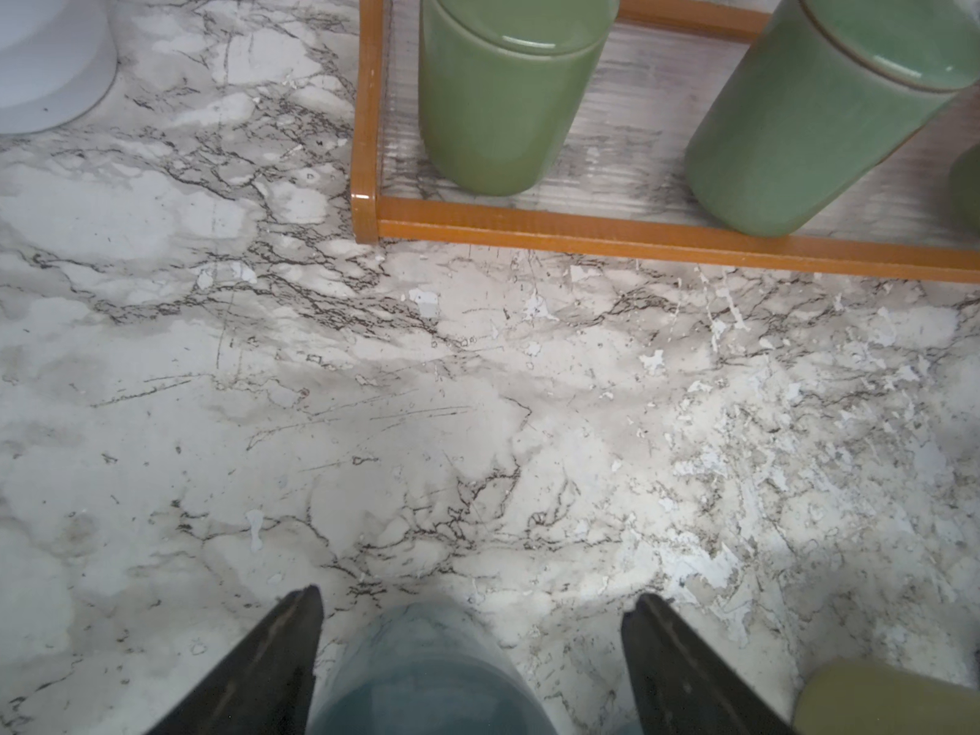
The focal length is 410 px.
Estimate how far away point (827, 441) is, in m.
0.223
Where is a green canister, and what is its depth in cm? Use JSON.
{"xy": [506, 54], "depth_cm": 14.3}
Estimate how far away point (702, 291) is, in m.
0.239
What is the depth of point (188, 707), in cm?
6.1
